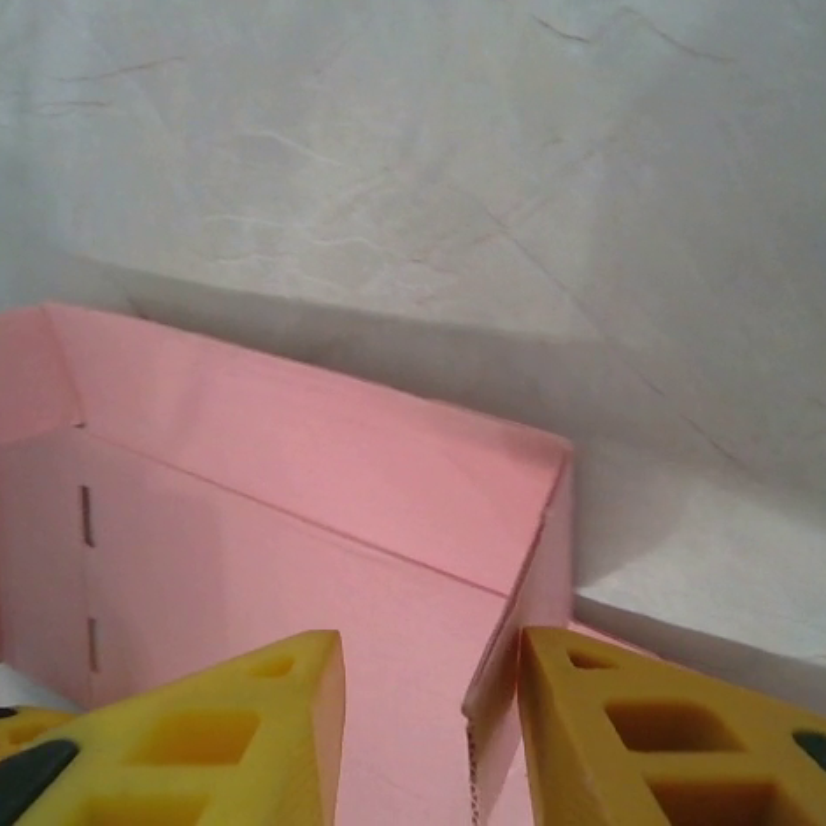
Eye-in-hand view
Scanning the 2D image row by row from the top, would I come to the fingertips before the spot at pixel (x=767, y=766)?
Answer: yes
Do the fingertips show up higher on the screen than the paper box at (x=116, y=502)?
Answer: no
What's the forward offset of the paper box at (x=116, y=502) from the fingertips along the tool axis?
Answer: approximately 3.8 in
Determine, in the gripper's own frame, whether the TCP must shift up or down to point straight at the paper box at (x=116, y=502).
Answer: down
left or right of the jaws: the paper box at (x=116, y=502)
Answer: left
